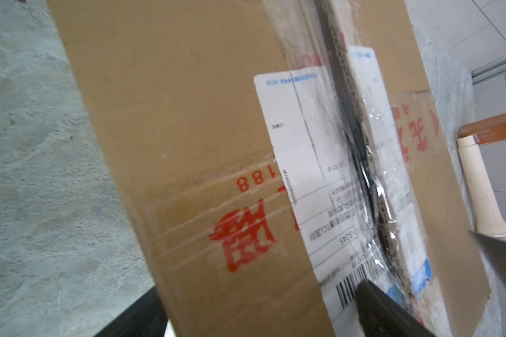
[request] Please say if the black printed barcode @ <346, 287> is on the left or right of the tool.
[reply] Right.
